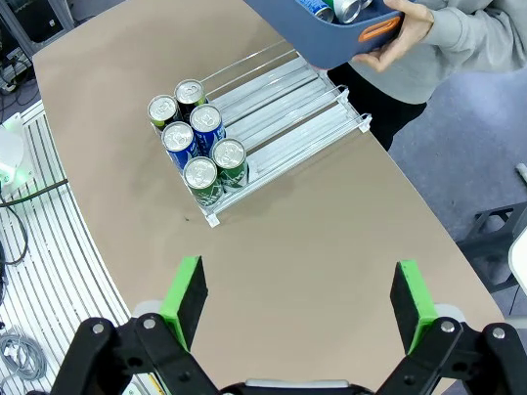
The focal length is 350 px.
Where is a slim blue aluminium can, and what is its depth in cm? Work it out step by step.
Pixel: (205, 120)
Edges: (194, 134), (222, 124)
Span in the image = sqrt((222 - 194)**2 + (134 - 124)**2) = 30 px
True span ~ 4.7 cm
Depth = focal length * true span / span in the image = 350 * 4.7 / 30 = 54.8 cm
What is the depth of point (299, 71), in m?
0.76
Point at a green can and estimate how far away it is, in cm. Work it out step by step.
Pixel: (229, 153)
Edges: (218, 168), (245, 158)
Span in the image = sqrt((245 - 218)**2 + (168 - 158)**2) = 29 px
True span ~ 4.5 cm
Depth = focal length * true span / span in the image = 350 * 4.5 / 29 = 54.3 cm
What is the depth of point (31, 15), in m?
1.53
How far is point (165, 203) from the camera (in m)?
0.64
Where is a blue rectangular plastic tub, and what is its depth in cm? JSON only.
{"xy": [327, 45], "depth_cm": 44.8}
